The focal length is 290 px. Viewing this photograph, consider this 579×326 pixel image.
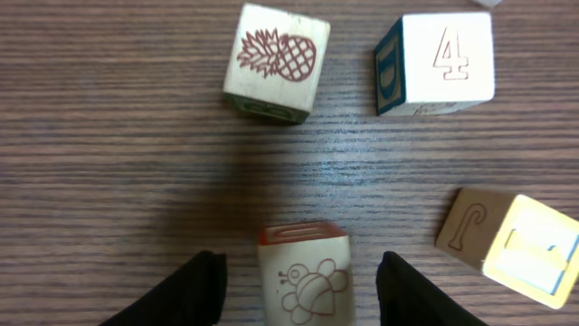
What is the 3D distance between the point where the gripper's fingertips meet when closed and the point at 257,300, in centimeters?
4.1

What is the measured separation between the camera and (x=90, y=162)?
0.406 ft

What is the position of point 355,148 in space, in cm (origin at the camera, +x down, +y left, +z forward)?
(-0.6, -2.8, 12.7)

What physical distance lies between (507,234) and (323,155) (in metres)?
0.071

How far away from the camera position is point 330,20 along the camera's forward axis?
0.417 feet

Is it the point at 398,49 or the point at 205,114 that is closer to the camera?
the point at 398,49

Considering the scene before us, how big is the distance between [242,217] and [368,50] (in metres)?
0.090

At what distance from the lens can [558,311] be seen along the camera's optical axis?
0.421 ft

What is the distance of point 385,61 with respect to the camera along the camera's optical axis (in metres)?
0.113

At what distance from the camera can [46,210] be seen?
12.3 centimetres

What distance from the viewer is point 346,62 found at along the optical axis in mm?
127

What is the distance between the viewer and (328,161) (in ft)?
0.414

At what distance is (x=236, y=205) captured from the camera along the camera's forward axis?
0.410 feet

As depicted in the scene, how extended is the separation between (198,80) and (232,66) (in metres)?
0.036

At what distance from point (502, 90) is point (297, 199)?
103 mm

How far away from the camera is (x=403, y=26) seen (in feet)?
0.320

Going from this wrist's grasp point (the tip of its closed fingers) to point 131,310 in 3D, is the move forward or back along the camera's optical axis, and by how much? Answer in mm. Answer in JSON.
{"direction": "back", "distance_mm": 36}

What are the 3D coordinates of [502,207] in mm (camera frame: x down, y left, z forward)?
(15, -73, 100)

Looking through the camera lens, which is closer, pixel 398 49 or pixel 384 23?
pixel 398 49

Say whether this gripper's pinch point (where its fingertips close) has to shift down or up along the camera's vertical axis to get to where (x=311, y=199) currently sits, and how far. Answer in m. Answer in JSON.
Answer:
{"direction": "up", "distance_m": 0.018}

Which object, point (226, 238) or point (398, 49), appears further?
point (226, 238)

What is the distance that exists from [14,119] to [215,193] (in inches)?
3.56

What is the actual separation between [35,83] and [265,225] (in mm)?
115

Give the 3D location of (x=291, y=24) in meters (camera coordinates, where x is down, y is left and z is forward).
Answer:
(-0.046, 0.000, 0.096)

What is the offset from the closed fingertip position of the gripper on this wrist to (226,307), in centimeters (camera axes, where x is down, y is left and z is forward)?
(2.7, 2.6, 2.9)
